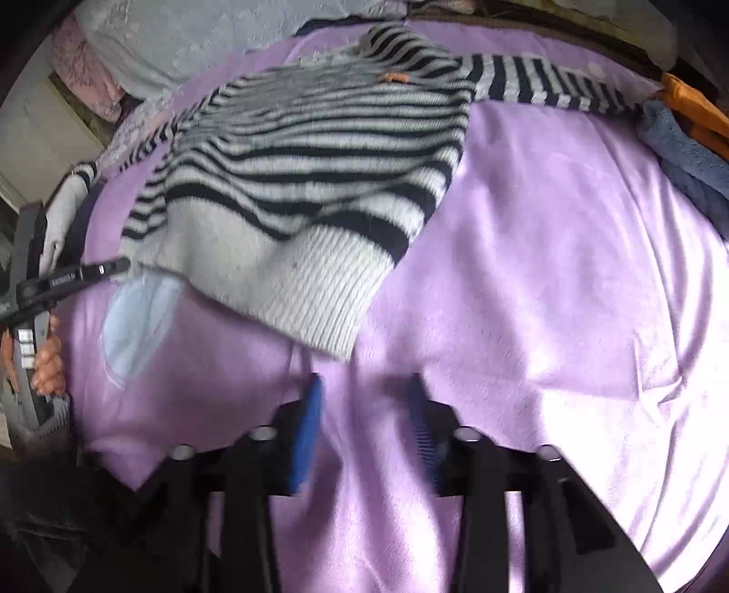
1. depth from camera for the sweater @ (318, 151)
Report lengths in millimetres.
185 millimetres
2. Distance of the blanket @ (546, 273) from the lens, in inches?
4.8 inches
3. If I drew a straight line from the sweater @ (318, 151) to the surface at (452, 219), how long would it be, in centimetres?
11.5 centimetres
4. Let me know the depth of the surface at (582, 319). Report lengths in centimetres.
11.1 centimetres
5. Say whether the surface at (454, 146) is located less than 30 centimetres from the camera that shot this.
Yes
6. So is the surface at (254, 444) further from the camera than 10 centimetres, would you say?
No
